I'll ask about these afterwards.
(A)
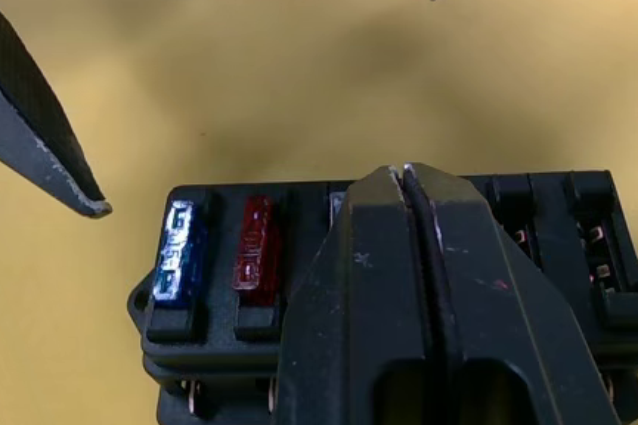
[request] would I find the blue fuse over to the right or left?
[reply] Left
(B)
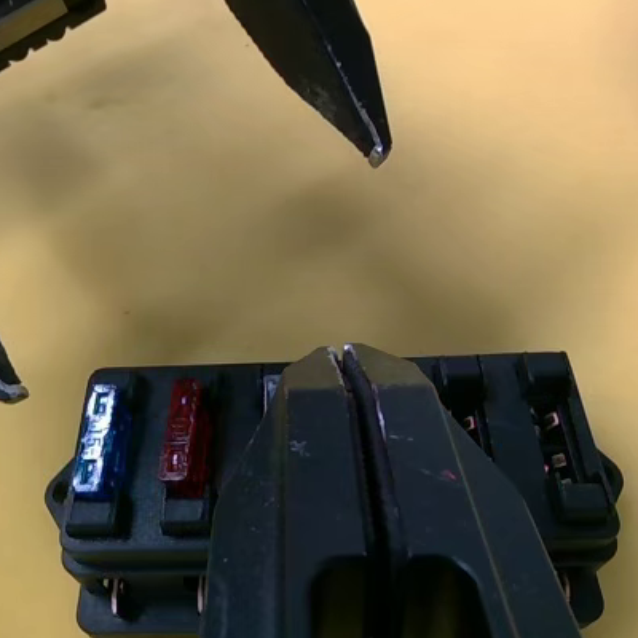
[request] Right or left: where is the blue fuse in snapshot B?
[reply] Left
